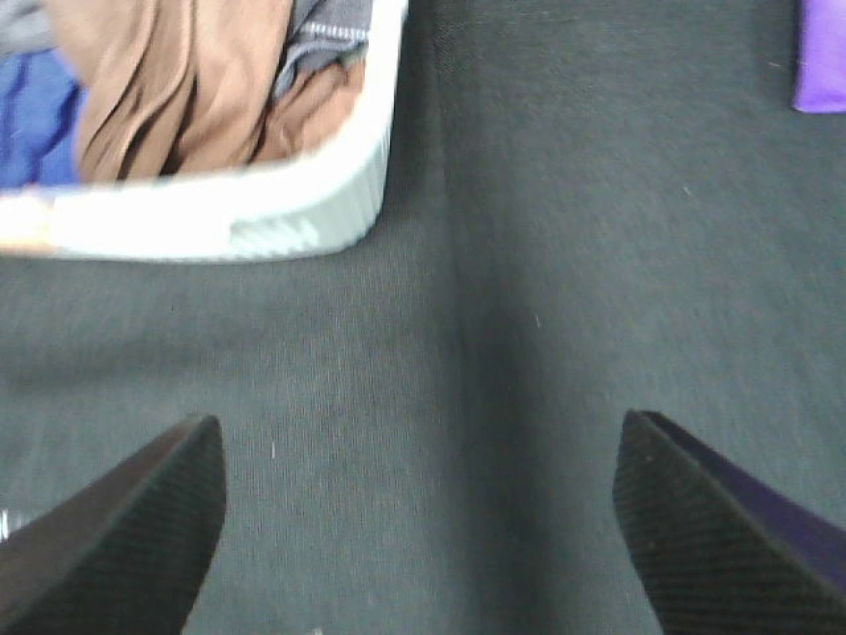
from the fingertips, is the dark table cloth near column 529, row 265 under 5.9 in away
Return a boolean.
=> false
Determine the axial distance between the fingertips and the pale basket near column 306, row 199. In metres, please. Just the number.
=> 0.153
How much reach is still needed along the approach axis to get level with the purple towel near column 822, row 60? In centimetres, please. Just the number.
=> 32.8
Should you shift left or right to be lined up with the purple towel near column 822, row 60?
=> right
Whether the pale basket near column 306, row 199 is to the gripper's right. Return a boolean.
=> false
